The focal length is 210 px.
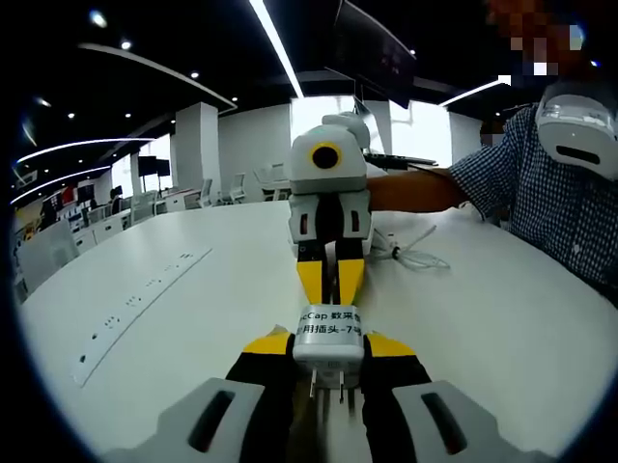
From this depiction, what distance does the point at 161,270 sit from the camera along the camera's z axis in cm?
23.6

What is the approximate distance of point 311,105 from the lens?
162.04 inches

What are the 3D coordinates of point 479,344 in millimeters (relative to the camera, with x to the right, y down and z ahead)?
(117, 80, 101)

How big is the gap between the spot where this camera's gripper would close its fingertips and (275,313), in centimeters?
5.7

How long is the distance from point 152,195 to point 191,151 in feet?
6.04

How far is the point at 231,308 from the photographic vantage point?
16.9 centimetres

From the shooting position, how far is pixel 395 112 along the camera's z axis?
13.051 feet

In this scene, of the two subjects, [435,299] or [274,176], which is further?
[274,176]

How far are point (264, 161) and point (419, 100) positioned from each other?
13.570 feet

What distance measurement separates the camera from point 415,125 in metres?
4.02

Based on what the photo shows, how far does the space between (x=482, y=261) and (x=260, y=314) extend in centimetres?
27.8

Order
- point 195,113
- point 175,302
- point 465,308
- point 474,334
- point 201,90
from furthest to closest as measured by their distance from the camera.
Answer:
point 195,113 > point 201,90 > point 175,302 > point 465,308 > point 474,334

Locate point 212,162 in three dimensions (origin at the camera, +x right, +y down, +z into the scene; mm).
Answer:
(-2348, -1614, 3739)

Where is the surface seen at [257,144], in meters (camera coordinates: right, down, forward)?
(-1.560, -2.256, 4.404)

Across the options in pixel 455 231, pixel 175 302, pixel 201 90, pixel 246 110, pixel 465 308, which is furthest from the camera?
pixel 246 110

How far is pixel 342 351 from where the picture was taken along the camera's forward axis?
0.08 metres

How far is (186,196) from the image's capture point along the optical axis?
2.74 meters

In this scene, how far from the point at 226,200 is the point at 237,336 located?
474.5 centimetres

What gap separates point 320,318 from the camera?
0.10m

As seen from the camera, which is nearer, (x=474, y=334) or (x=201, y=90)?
(x=474, y=334)

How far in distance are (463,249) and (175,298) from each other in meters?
0.39

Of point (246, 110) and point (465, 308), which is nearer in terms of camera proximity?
point (465, 308)

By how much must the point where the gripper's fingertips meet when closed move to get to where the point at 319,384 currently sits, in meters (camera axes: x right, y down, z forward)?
(0.001, 0.029, -0.035)

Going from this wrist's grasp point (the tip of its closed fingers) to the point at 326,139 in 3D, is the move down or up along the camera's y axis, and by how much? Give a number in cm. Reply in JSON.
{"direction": "up", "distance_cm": 12.6}

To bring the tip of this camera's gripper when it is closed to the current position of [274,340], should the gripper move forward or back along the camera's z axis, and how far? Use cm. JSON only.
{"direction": "back", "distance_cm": 3.5}

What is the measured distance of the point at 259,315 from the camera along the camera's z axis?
0.529 feet

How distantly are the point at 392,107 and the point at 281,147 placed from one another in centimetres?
285.7
